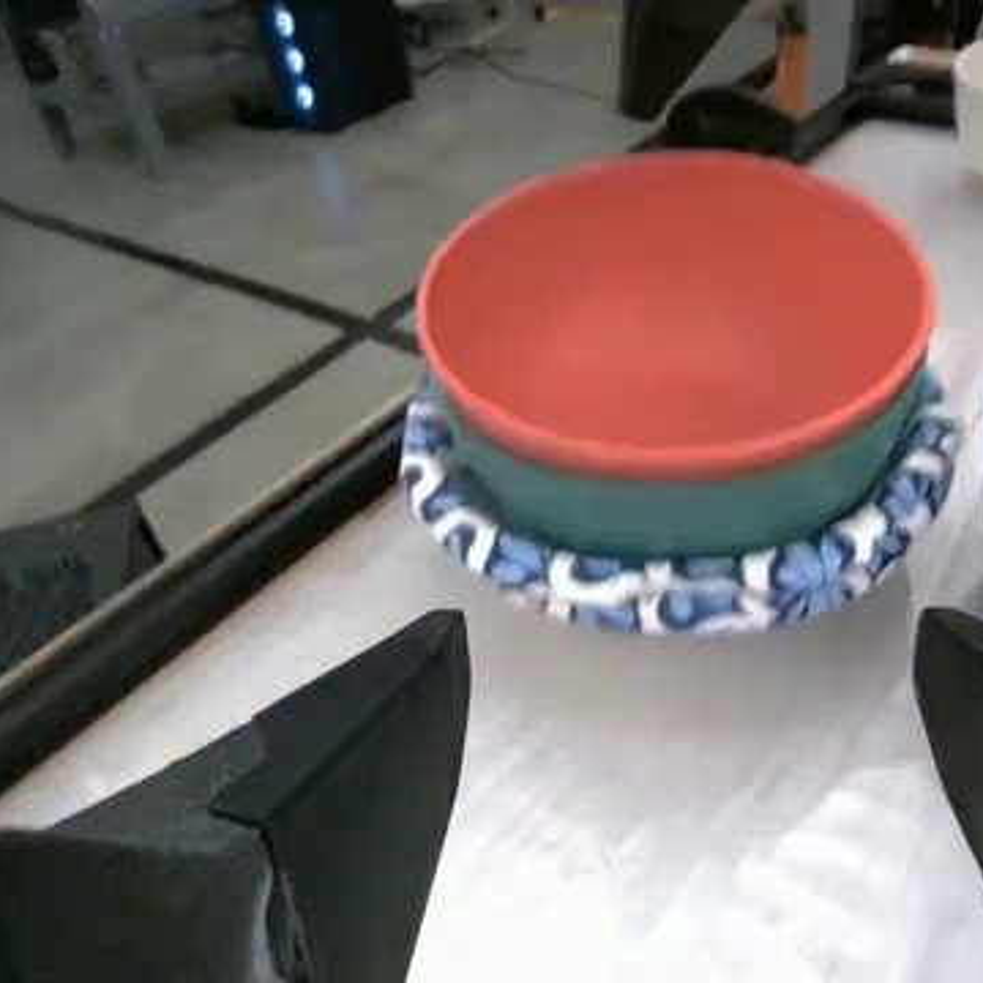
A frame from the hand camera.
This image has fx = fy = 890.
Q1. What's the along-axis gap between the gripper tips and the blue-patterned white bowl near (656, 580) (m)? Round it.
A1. 0.13 m

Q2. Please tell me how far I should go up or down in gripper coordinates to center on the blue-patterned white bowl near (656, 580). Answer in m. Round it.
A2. down by 0.05 m

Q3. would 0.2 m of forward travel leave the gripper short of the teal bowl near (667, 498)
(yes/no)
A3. no

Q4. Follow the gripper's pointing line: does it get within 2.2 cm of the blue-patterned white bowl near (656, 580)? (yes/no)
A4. no

